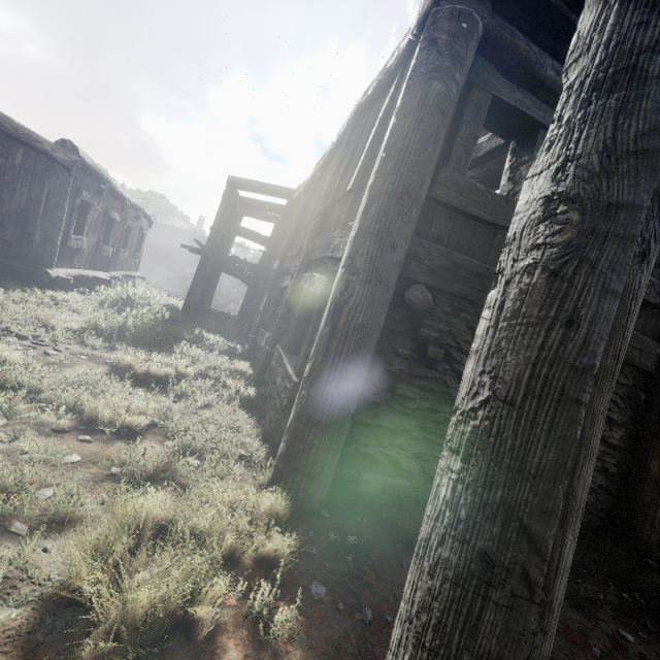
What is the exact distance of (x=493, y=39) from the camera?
10.9 ft

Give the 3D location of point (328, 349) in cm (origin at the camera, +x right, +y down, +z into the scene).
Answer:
(-1, 17, 286)

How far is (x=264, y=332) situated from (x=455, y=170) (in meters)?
4.33

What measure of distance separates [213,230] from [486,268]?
33.6 ft

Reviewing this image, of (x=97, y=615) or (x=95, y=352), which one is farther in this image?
(x=95, y=352)

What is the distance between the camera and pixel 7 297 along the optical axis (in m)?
6.04

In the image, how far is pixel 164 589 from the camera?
160 centimetres

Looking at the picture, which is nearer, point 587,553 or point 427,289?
point 427,289

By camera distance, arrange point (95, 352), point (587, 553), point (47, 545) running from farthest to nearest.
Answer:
point (95, 352) → point (587, 553) → point (47, 545)

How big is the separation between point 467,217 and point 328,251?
1.60 metres

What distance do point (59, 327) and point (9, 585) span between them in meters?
4.73

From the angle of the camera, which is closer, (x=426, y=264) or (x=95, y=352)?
(x=426, y=264)

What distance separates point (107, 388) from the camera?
3711 mm

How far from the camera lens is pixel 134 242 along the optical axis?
14125 mm

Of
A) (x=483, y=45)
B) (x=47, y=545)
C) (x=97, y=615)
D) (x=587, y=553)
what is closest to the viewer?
(x=97, y=615)

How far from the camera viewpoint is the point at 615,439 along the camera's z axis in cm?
435

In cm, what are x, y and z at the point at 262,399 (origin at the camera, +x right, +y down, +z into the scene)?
(-95, 98, 466)

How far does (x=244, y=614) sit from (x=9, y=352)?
388 centimetres

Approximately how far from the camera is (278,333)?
4992mm

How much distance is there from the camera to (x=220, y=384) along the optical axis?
16.0ft

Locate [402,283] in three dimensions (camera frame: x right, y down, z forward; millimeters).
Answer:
(729, -470, 3309)

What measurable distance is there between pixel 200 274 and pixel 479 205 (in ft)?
33.8

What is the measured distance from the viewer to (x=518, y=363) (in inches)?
39.3
